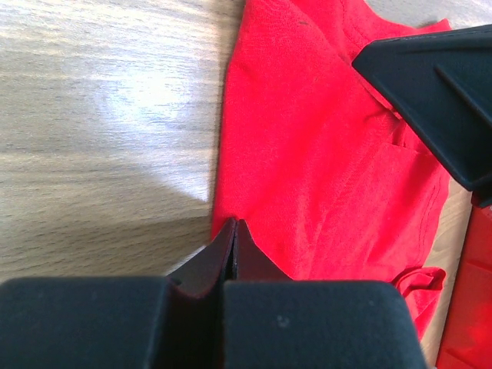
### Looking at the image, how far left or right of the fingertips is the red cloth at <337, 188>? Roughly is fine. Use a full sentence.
Measured sideways from the fingers, the position of the red cloth at <337, 188> is 6 cm to the right.

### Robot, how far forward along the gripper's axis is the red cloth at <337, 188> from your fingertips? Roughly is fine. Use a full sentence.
The axial distance from the jaws to the red cloth at <337, 188> is 4 cm.

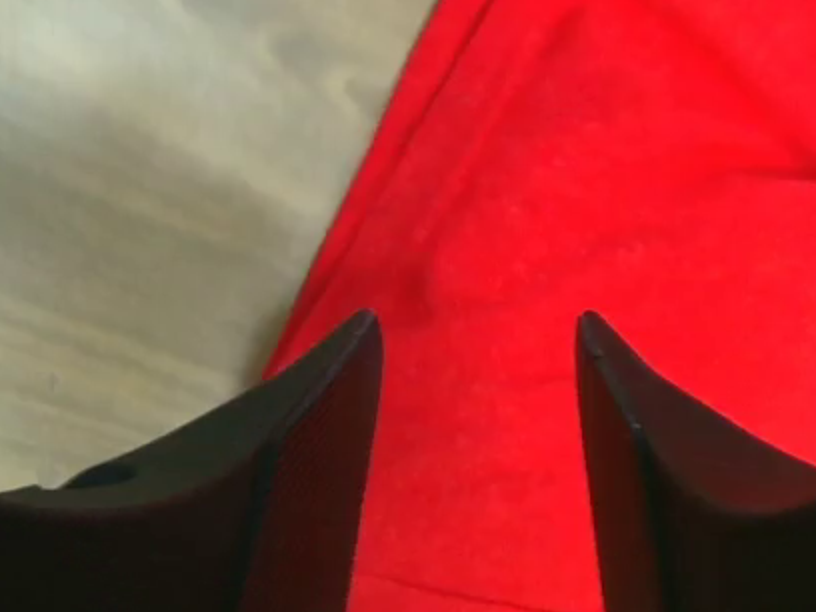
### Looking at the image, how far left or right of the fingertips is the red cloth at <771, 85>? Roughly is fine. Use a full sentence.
Measured sideways from the fingers, the position of the red cloth at <771, 85> is 11 cm to the right.

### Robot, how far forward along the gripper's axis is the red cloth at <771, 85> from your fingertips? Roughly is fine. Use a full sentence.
The axial distance from the jaws to the red cloth at <771, 85> is 15 cm.

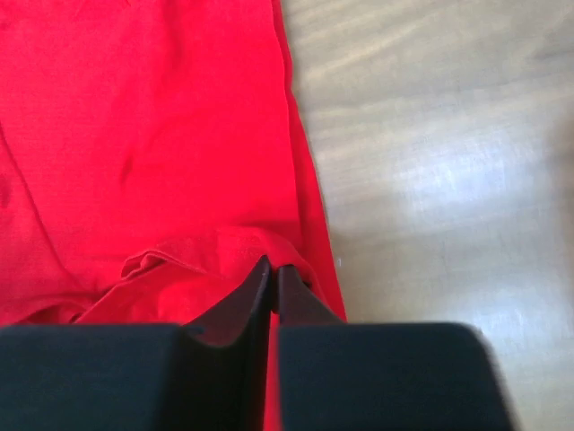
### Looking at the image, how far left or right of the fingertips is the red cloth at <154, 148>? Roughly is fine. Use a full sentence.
Measured sideways from the fingers, the position of the red cloth at <154, 148> is 7 cm to the left.

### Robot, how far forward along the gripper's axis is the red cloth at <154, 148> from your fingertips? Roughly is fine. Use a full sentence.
The axial distance from the jaws to the red cloth at <154, 148> is 8 cm.

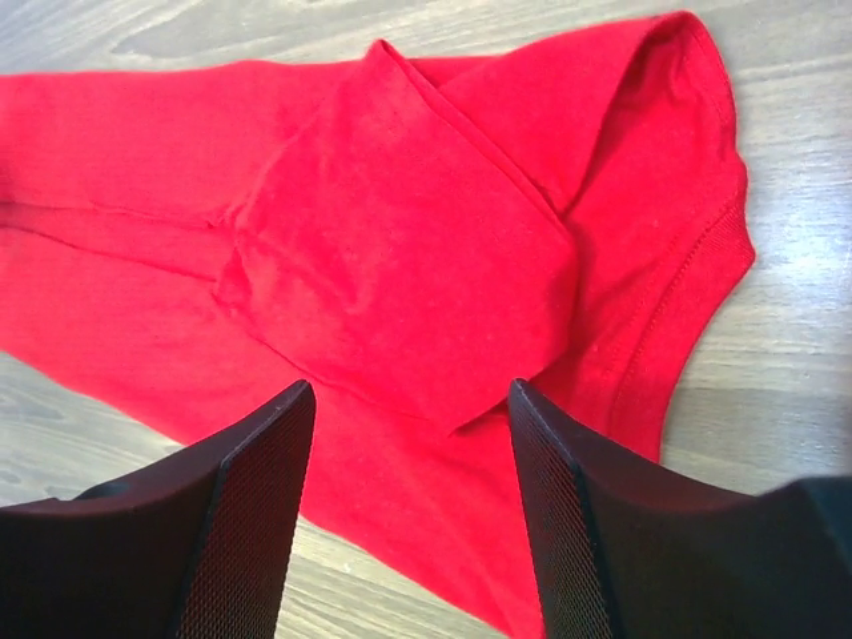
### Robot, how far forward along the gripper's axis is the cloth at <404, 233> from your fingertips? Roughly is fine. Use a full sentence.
The axial distance from the jaws to the cloth at <404, 233> is 11 cm.

